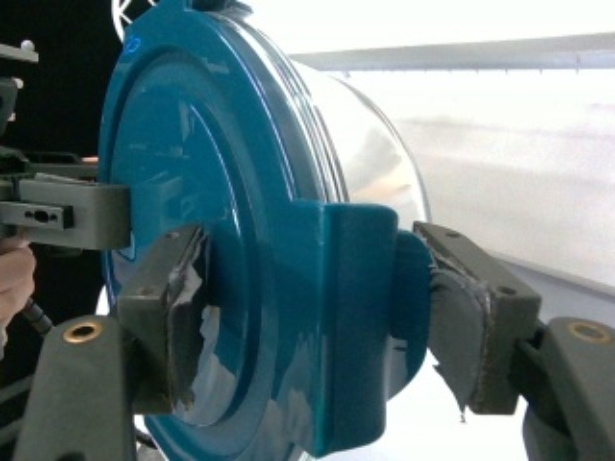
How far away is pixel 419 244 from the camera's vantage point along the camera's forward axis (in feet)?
0.278

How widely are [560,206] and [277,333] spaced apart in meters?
0.273

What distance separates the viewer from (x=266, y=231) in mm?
82

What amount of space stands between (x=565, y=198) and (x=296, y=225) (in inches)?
10.90

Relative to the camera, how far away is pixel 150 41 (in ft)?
0.375

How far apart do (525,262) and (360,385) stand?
253 millimetres

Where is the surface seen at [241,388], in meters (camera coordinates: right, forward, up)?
(-0.015, 0.093, -0.036)

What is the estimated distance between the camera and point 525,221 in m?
0.297

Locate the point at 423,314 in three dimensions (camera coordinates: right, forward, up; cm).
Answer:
(2.3, 8.5, -1.7)

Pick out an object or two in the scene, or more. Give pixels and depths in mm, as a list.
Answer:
- lid (231, 193): 86 mm

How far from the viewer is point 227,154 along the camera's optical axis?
89 millimetres

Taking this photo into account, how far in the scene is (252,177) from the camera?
8.3 centimetres

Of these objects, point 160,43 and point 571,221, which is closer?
point 160,43

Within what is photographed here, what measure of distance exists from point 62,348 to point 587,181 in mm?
320

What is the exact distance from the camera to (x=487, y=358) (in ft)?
0.228

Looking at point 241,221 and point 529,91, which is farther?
point 529,91

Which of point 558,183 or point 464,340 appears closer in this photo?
point 464,340

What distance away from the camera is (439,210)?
0.339m
